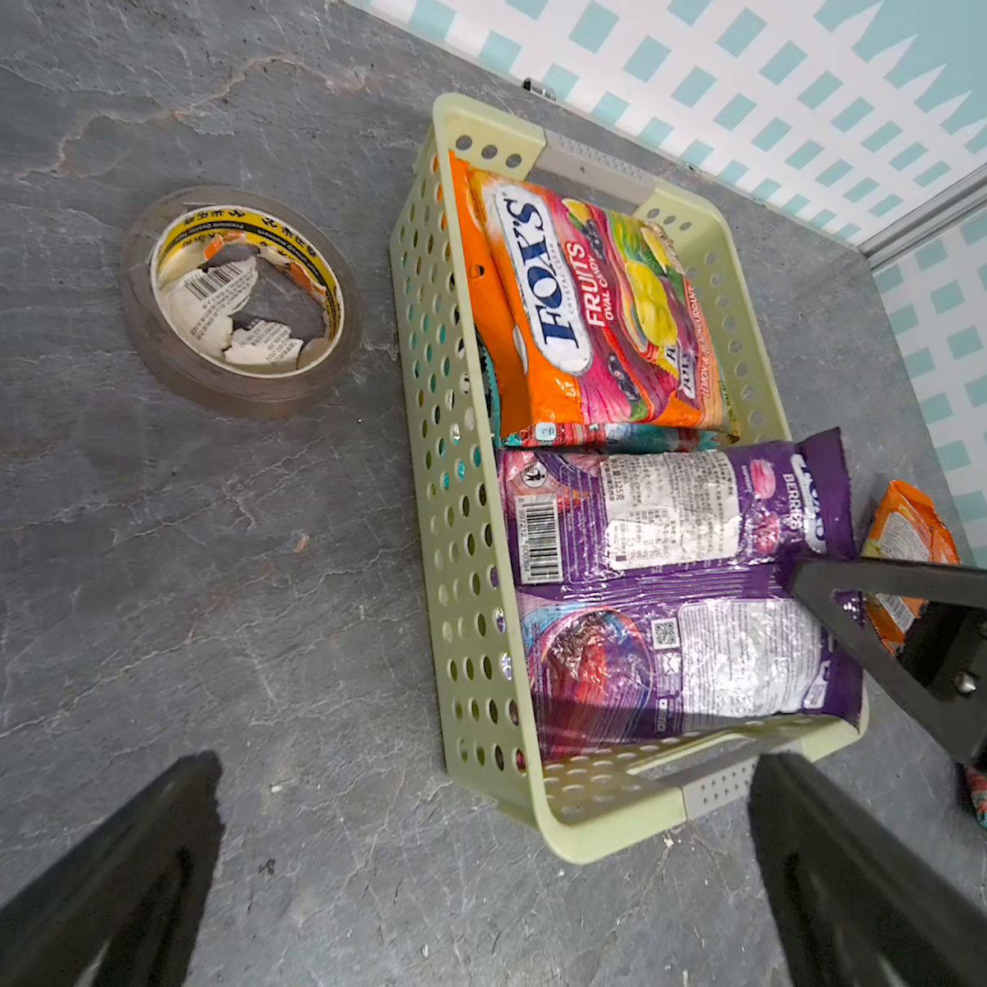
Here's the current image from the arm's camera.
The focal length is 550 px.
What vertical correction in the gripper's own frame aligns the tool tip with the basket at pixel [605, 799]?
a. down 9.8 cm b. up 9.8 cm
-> a
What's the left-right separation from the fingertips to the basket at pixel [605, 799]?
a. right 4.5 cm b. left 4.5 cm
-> a
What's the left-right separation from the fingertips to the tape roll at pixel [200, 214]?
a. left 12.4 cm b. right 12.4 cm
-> a
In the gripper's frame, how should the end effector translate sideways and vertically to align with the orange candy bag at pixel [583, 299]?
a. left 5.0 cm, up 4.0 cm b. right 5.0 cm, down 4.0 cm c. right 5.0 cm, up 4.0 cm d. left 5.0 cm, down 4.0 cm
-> c
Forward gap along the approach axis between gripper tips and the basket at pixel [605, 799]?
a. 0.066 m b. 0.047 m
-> a
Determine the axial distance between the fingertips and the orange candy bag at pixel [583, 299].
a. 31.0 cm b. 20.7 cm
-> b
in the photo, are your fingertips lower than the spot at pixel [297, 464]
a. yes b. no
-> a
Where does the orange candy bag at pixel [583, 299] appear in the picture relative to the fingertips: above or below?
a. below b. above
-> b
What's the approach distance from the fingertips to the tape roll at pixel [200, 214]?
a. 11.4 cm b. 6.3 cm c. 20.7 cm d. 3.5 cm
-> c
